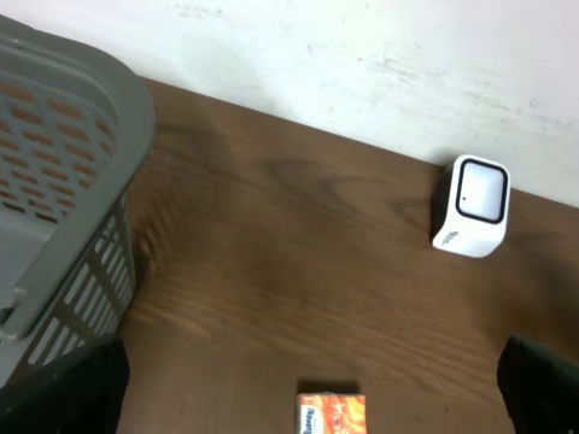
Ignoring sideways offset, the orange box located at (333, 414) is ahead of the fingertips along the gripper's pointing direction by 20 cm.
The gap from the gripper tips to the grey plastic lattice basket located at (37, 116) is around 31 cm.
The end-effector-frame vertical offset from the gripper line to the orange box located at (333, 414) comes out to 29 cm down.
To bring the tool in line with the orange box located at (333, 414), nudge it right.
